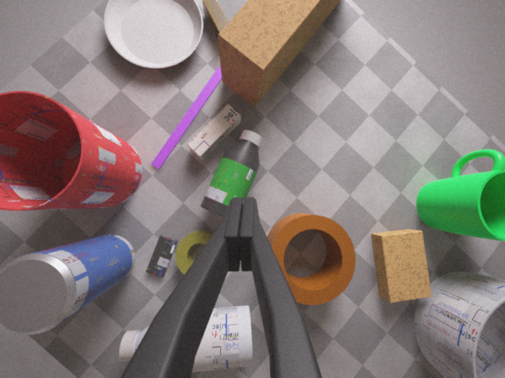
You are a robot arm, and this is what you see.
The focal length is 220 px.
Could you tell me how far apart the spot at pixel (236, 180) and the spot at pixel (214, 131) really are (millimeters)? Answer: 80
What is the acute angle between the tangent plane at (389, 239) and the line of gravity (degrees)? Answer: 89
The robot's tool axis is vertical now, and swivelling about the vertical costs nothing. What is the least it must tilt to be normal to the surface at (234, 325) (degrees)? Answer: 48
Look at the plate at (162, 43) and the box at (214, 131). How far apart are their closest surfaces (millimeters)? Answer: 89
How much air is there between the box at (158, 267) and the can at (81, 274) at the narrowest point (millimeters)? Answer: 18
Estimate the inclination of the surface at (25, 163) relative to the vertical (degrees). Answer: 0
